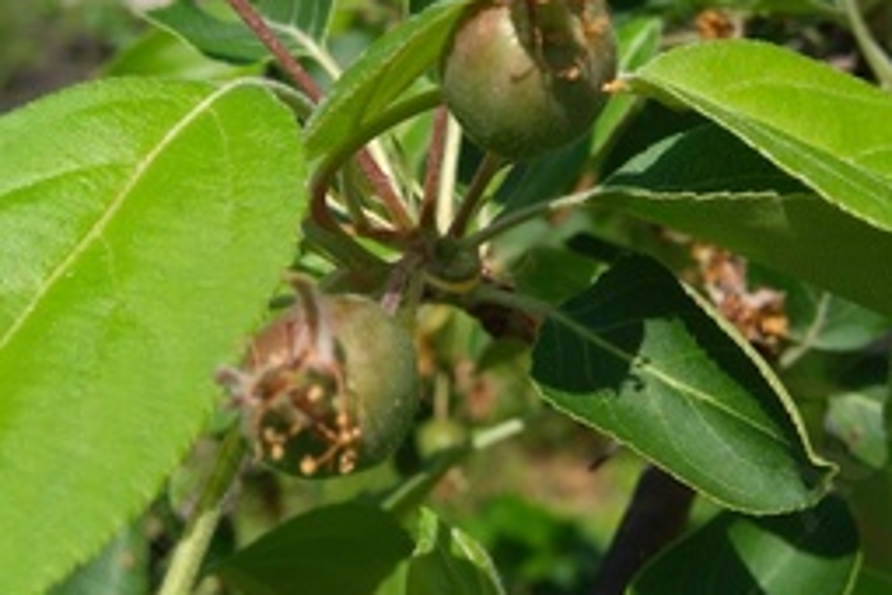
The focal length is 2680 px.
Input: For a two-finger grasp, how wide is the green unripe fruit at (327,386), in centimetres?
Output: roughly 1.8 centimetres
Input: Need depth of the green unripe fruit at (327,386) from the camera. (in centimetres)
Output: roughly 24.0 centimetres
